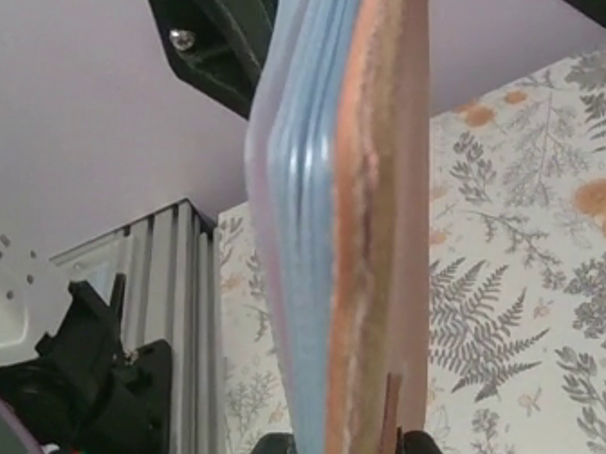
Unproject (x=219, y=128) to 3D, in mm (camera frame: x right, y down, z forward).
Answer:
(-86, -102, 802)

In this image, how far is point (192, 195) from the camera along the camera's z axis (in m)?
0.849

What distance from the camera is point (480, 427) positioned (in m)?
0.488

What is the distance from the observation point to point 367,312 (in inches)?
2.61

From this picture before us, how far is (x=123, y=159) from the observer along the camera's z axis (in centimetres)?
81.5

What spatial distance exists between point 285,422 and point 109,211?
0.383m

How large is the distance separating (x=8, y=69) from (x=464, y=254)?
18.26 inches

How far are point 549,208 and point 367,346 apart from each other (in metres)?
0.568

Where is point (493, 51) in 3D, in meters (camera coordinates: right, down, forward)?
(0.193, -0.178, 0.768)

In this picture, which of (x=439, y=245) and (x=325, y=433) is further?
(x=439, y=245)

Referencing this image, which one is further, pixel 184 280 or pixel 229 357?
pixel 184 280

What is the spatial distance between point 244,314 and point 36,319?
218mm

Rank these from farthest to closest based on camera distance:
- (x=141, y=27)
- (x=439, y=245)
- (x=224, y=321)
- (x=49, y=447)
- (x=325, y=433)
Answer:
(x=141, y=27) → (x=224, y=321) → (x=439, y=245) → (x=49, y=447) → (x=325, y=433)

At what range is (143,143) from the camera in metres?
0.806

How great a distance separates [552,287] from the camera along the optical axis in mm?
543

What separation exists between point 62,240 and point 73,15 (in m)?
0.263

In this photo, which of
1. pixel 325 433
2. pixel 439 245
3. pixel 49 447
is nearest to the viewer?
pixel 325 433

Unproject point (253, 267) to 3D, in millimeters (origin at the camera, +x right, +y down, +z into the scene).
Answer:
(-44, 36, 712)

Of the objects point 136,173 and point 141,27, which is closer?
point 141,27

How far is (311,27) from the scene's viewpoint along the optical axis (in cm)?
6.7

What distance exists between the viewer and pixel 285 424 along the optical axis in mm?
563

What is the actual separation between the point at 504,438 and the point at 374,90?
1.484 feet

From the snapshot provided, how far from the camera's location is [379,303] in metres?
0.067
